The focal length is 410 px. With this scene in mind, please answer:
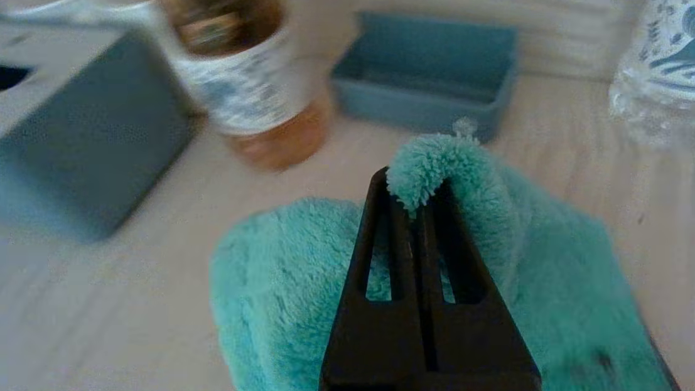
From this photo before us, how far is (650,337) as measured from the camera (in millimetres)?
210

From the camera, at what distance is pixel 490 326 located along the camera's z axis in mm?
76

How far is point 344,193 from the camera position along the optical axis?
0.297m

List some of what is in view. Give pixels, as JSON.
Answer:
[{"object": "amber-drink bottle", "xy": [243, 70]}, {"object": "shallow blue tray", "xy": [425, 76]}, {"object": "teal cloth", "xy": [551, 290]}, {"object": "grey tissue box", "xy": [62, 121]}]

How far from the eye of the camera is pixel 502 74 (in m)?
0.308

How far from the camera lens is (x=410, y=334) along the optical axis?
0.076m

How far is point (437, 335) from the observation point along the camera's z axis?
75mm

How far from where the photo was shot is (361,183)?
299mm

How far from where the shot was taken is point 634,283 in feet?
0.743
